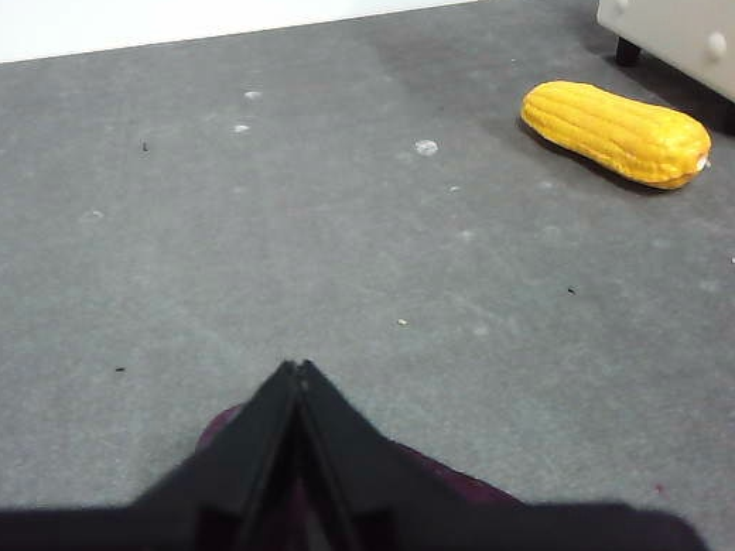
> How much does the long yellow fruit at x=650, y=144 measure along its longest side? Report lengths in cm.
12.5
> Compared to 2 cm, is the long yellow fruit at x=650, y=144 wider? Yes or no?
yes
> What's the distance to the long yellow fruit at x=650, y=144 from the camera position? Report lengths in cm.
36.1
